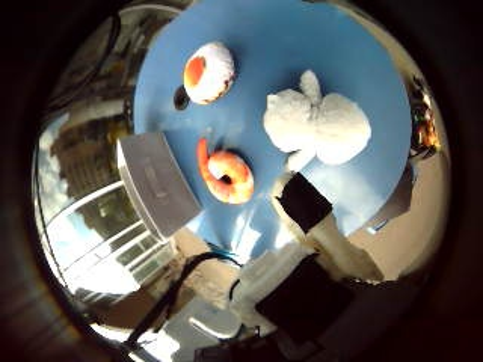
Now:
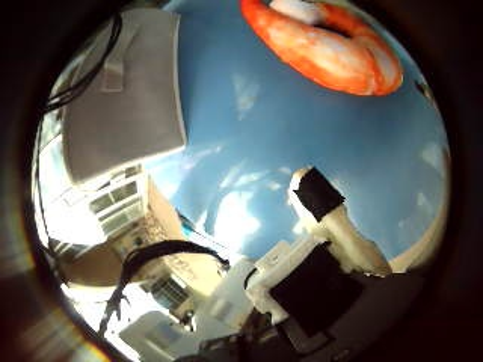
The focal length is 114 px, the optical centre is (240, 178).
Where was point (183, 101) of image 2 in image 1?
[193, 191]
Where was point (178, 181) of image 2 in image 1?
[202, 222]
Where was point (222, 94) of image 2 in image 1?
[207, 190]
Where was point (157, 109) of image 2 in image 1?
[185, 199]
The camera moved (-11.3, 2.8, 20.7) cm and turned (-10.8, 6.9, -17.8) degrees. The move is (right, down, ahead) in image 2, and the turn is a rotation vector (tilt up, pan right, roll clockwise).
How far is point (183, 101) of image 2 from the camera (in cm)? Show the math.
Match in image 1: (193, 191)
Lens distortion: too large to triangulate
Depth by eye ≈ 12.7 cm
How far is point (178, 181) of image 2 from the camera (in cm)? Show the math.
Match in image 1: (202, 222)
Lens distortion: small
With the camera's turn undone = (202, 222) rotated by (10.8, -6.9, 17.8) degrees = (180, 185)
Disparity in y = 185 - 181 = 4 px, too small to triangulate
Depth by eye ≈ 20.1 cm
